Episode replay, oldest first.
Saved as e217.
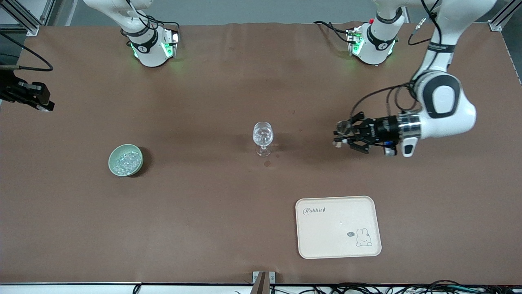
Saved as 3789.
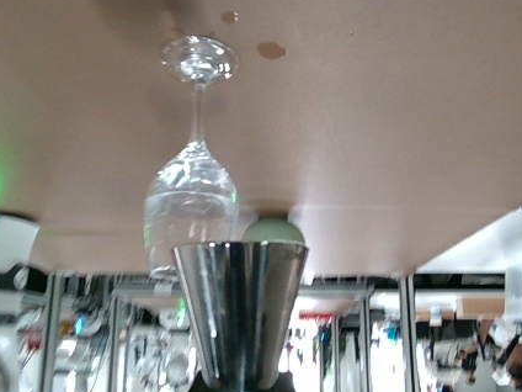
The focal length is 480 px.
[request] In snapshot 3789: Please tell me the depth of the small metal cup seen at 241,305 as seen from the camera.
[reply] 125 millimetres.
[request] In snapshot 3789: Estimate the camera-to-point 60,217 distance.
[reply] 953 millimetres.
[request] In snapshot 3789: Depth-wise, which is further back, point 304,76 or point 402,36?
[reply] Point 304,76.
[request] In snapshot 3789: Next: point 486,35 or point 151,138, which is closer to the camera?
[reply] Point 486,35.
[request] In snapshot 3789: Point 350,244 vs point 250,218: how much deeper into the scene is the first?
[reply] 222 millimetres.
